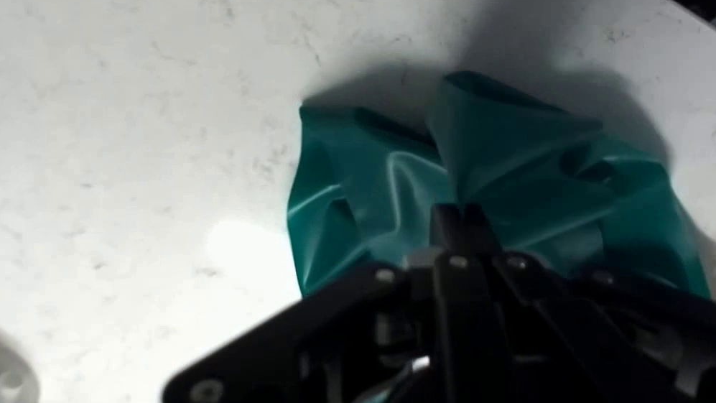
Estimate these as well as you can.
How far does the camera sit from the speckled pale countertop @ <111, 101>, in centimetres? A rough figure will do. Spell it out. thirty centimetres
